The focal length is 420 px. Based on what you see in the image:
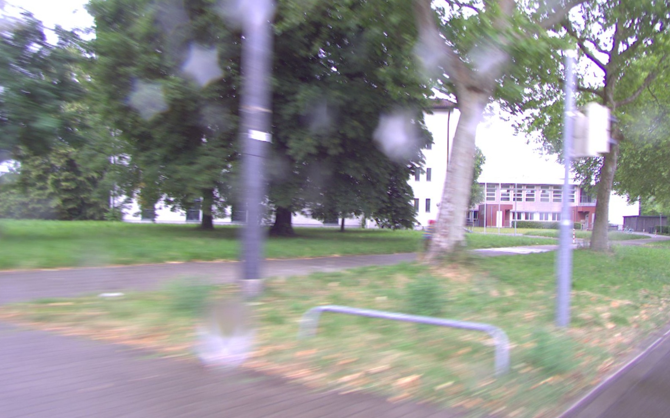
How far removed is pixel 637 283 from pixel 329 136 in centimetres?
885

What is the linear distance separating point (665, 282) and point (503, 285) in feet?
17.5

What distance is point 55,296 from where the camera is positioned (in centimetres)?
555

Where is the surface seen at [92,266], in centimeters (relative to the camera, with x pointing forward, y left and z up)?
(805, 453, -104)

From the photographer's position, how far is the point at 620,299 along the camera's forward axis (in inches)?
278

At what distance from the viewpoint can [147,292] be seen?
600 cm

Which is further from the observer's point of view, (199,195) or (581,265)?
(199,195)

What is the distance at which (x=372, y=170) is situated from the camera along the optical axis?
602 inches

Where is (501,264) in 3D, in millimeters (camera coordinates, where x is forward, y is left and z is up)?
(9986, -4031, -1303)

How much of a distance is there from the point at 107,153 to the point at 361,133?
13.4 meters

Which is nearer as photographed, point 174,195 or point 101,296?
point 101,296

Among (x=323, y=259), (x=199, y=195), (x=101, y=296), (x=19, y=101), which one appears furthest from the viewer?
(x=199, y=195)

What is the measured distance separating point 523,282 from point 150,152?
45.4ft

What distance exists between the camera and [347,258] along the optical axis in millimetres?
10804

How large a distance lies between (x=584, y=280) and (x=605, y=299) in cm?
189

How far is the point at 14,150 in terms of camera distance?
1327cm

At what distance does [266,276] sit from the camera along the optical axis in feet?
24.2

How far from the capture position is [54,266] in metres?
7.74

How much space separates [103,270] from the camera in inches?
301

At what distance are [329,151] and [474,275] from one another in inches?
258

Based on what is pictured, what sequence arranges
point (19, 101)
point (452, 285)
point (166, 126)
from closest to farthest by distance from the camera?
point (452, 285) < point (19, 101) < point (166, 126)

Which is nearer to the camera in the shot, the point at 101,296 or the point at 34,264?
the point at 101,296

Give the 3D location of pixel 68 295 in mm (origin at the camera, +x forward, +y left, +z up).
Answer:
(5526, 3405, -1078)
